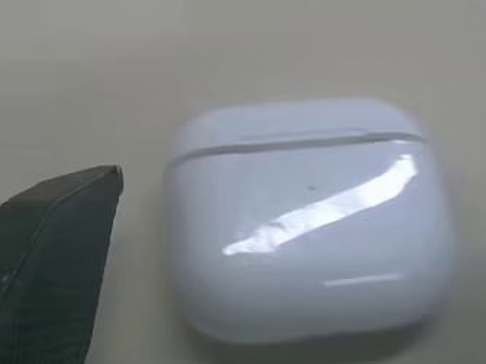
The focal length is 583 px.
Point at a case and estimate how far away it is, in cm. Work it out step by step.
Position in the image: (310, 214)
Endpoints: (171, 231), (447, 211)
Size in the image = √((447 - 171)² + (231 - 211)²) = 277 px
True size ≈ 4.4 cm
Depth = focal length × true size / size in the image = 583 × 4.4 / 277 = 9.3 cm
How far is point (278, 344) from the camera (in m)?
0.097
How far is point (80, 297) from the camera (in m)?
0.077
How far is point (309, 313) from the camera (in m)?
0.086
